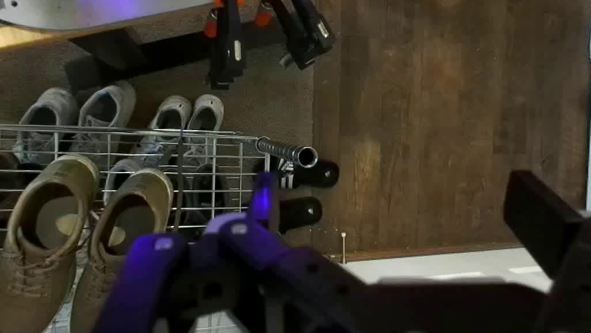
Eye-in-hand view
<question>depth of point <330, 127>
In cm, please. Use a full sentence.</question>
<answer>From where the picture was taken, point <330, 127> is about 126.0 cm away.</answer>
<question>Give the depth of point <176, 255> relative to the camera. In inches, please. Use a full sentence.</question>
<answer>Point <176, 255> sits 4.2 in from the camera.</answer>
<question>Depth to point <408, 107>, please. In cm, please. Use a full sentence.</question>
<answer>Point <408, 107> has a depth from the camera of 131.2 cm.</answer>
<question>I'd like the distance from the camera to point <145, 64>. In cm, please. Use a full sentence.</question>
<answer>In camera coordinates, point <145, 64> has a depth of 105.3 cm.</answer>
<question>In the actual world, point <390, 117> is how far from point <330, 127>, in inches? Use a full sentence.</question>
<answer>A string stretched from point <390, 117> to point <330, 127> would measure 7.8 in.</answer>
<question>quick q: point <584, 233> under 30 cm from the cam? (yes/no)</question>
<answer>yes</answer>
